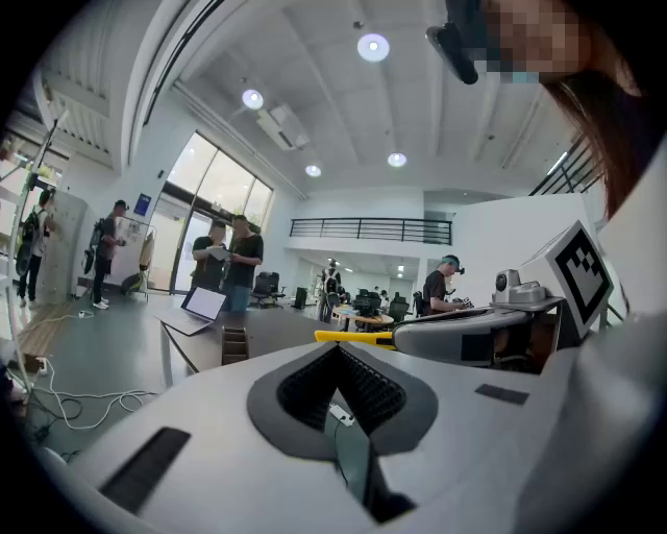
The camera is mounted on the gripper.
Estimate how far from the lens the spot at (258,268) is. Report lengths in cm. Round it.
513 centimetres.
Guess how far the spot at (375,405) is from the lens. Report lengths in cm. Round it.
6 centimetres.
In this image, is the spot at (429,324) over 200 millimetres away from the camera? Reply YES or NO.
NO.
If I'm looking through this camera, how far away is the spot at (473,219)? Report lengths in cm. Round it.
306 centimetres.
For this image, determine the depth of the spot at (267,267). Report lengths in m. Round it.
5.43 metres.
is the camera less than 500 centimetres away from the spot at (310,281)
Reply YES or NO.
NO.
